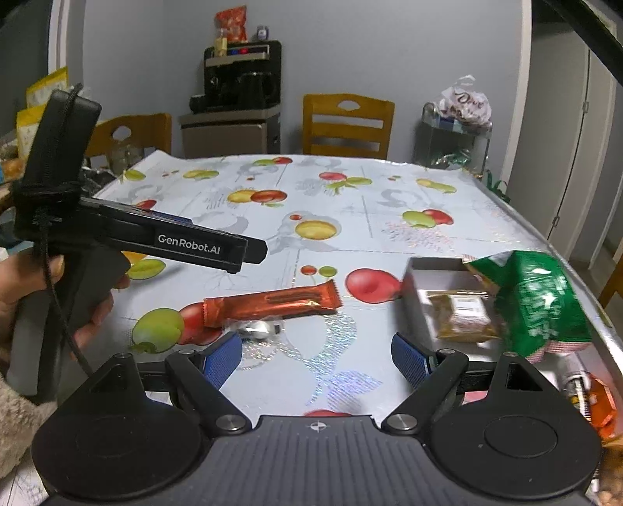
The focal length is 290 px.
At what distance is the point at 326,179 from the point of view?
1.802 feet

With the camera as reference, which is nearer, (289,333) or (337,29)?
(289,333)

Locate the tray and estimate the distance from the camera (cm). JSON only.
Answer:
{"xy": [413, 296], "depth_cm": 23.8}

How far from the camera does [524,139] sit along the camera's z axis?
1.993 metres

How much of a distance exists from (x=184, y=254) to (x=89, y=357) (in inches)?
6.46

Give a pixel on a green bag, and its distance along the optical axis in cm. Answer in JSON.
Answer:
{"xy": [541, 304], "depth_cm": 17.7}

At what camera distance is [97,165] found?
70.7 cm

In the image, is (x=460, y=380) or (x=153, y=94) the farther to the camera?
(x=153, y=94)

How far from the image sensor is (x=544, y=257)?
0.207 metres

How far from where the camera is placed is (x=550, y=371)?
7.30 inches

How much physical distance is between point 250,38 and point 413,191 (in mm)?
1292

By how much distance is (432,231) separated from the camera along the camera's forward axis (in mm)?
392

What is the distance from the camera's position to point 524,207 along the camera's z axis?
85.16 inches

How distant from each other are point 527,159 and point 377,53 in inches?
73.07

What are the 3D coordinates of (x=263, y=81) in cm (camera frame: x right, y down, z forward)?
(-25.6, -88.0, 116.5)

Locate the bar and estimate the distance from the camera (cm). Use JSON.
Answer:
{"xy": [273, 304], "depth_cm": 24.8}

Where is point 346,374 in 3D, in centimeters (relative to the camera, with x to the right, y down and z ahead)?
(2.2, 8.1, 20.6)

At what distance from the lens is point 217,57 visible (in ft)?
3.520

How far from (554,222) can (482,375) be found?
8.567 feet

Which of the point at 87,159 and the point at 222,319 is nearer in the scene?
the point at 222,319
